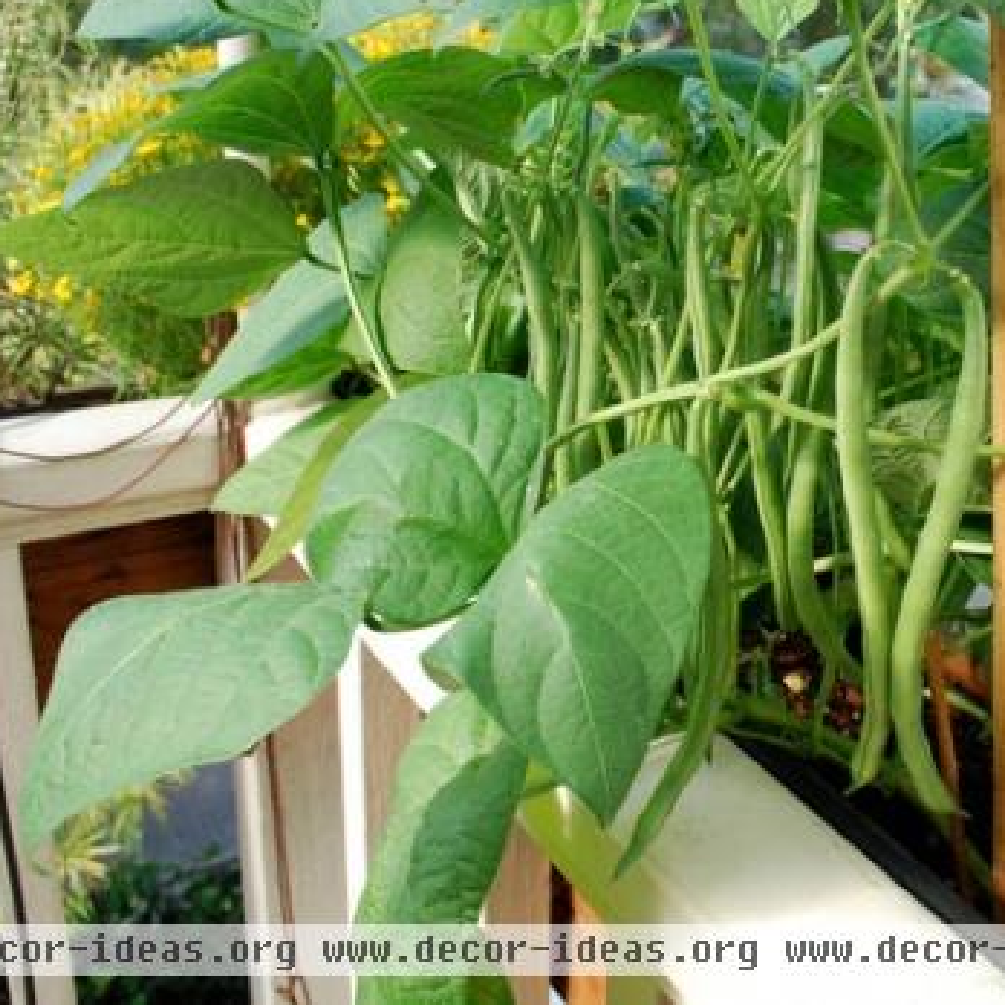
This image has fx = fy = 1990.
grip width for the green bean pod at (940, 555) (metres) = 0.008
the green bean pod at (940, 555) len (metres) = 0.143
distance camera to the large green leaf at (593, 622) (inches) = 19.2
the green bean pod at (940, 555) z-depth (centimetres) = 54.9
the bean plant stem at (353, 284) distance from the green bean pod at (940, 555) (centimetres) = 24.6
